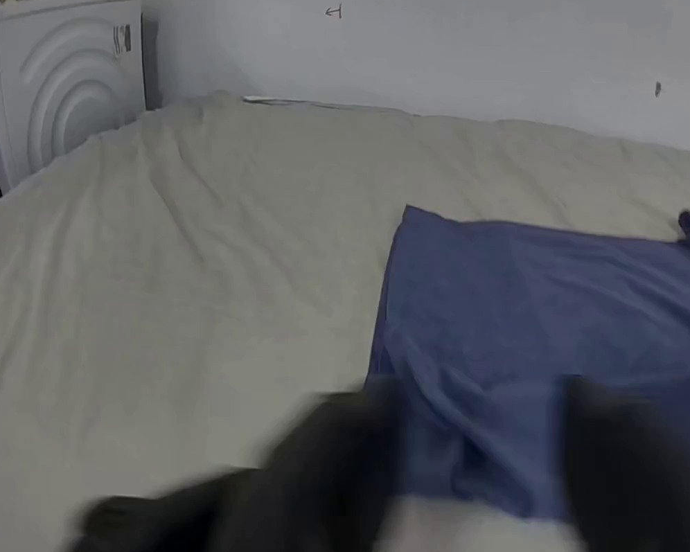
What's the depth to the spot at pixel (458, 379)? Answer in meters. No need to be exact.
~0.28 meters
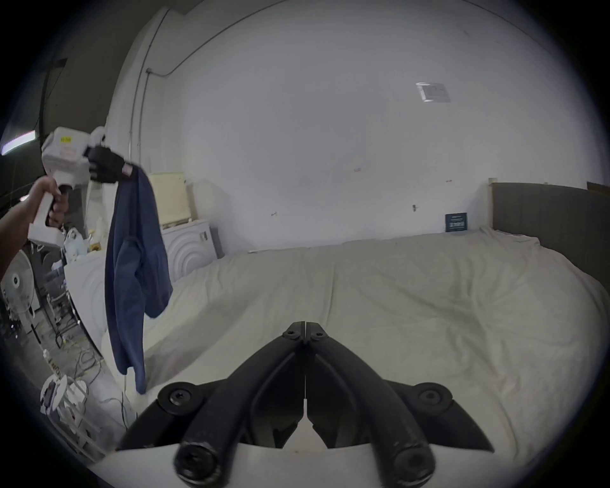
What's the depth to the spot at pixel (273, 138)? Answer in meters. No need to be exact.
~1.17 meters
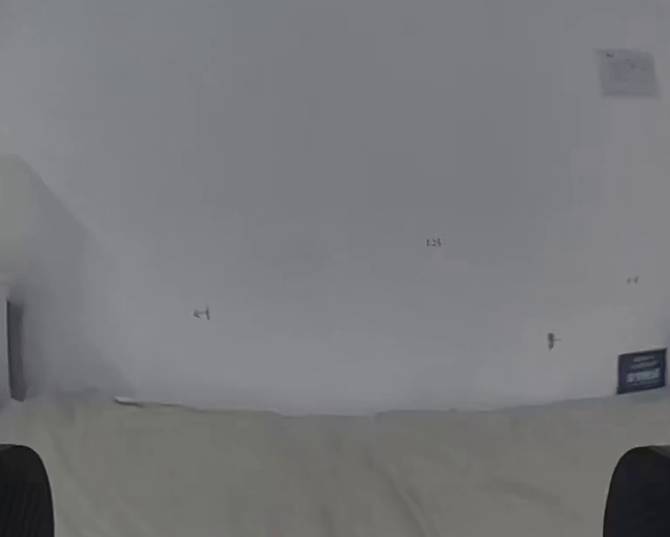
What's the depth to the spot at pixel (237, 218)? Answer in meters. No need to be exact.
~1.37 meters
